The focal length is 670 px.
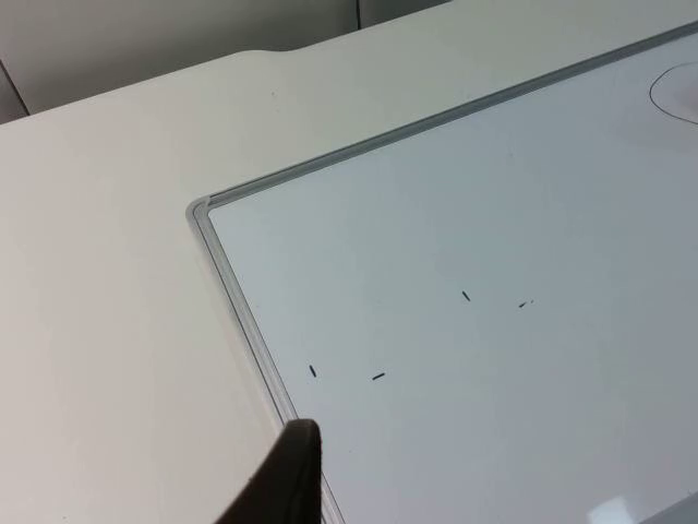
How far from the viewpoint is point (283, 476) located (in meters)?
0.09

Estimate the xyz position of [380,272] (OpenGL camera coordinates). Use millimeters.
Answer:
(20, 1, -499)

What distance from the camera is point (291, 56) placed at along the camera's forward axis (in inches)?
28.62

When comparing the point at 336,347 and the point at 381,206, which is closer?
the point at 336,347

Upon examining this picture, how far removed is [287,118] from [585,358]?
36.6cm

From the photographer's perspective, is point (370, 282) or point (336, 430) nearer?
point (336, 430)

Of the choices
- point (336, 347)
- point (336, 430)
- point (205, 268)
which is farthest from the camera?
point (205, 268)

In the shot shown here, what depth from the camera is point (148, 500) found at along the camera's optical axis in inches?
15.83

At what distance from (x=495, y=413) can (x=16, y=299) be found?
0.37 meters

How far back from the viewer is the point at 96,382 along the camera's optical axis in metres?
0.46

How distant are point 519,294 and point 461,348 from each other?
0.207ft

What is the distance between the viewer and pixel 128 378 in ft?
1.51

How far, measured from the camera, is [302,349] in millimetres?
460

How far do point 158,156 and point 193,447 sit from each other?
310mm

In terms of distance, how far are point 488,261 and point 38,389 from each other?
0.33m

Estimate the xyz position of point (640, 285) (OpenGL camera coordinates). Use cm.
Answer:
(20.0, -0.8, -46.9)

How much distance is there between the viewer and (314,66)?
71.0cm

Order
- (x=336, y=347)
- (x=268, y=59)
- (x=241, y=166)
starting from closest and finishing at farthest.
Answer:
(x=336, y=347), (x=241, y=166), (x=268, y=59)

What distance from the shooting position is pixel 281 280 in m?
0.50

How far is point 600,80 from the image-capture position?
635 mm

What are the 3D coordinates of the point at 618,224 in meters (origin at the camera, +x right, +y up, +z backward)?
(0.201, 0.038, -0.508)

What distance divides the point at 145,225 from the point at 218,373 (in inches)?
6.86
